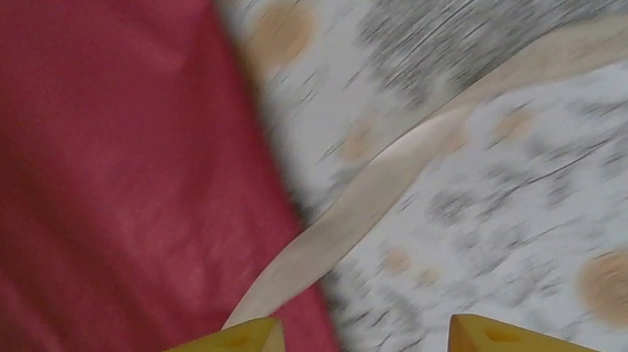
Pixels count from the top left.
Compared with the cream ribbon at (578, 48), the jaws are further to the left in the image.
Compared with the jaws, the cloth at (141, 210) is further to the left in the image.
The way the cloth at (141, 210) must go, vertically in the frame, to land at the cream ribbon at (578, 48) is up.
